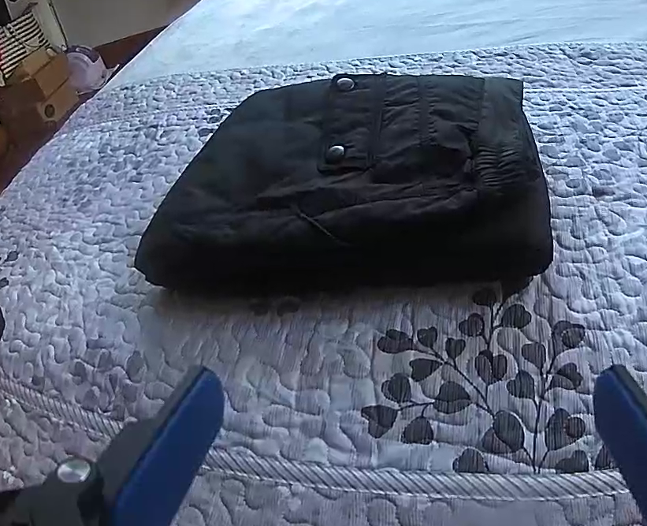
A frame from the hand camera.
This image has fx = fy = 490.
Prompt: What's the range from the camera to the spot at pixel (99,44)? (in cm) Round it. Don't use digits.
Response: two hundred forty-six centimetres

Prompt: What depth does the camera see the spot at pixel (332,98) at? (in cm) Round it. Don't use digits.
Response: forty-four centimetres

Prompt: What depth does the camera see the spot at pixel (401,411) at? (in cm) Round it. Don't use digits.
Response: thirty-one centimetres

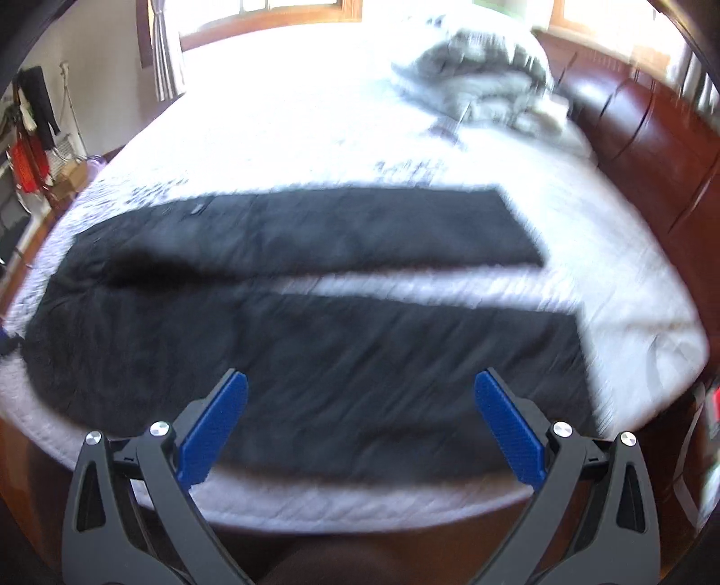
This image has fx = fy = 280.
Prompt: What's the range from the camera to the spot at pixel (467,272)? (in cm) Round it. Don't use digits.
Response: thirty-four centimetres

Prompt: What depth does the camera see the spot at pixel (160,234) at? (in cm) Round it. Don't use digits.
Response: thirty-three centimetres

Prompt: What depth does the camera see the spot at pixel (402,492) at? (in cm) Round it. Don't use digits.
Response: twenty centimetres

